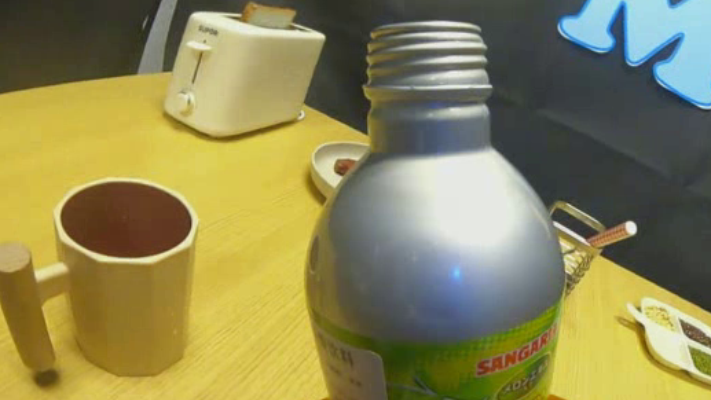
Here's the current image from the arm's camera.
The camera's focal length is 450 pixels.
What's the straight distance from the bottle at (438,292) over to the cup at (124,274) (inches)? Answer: 6.8 inches
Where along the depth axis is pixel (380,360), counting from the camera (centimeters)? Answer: 8.6 centimeters
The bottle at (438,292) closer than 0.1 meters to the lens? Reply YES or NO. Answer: YES
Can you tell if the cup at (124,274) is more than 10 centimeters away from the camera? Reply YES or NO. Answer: YES
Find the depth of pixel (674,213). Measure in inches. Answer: 25.2 inches
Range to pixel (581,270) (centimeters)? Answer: 41.3 centimeters
